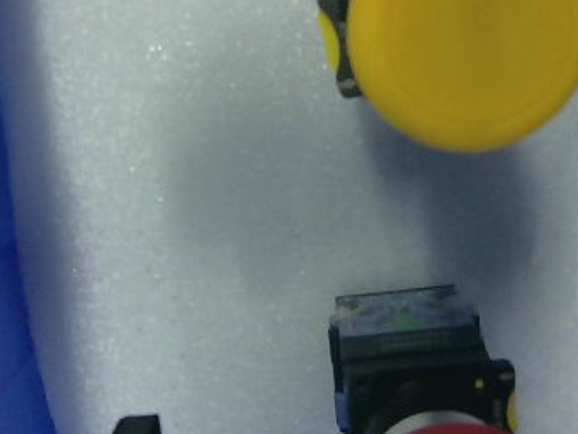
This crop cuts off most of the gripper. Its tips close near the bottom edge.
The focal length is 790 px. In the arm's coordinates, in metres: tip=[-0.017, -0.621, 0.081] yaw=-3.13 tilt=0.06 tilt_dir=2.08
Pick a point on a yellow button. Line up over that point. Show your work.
Yellow button: pixel (473, 21)
Where the gripper would land: (397, 430)
Gap right in the image ≈ 0.010 m
Gap up in the image ≈ 0.082 m
Image right, in the arm's axes = (cos(yaw), sin(yaw)) = (cos(-3.13), sin(-3.13)) = (-1.000, -0.012)
Image up, in the arm's axes = (-sin(yaw), cos(yaw)) = (0.012, -1.000)
Move = gap right × image right + gap up × image up = 0.010 × (-1.000, -0.012) + 0.082 × (0.012, -1.000) = (-0.009, -0.082) m
Goal = tip + move = (-0.017, -0.621) + (-0.009, -0.082) = (-0.026, -0.703) m
Length of the move = √((-0.009)² + (-0.082)²) = 0.082 m
Lined up before moving (within 0.02 m)? 0.082 ≥ 0.02, so no
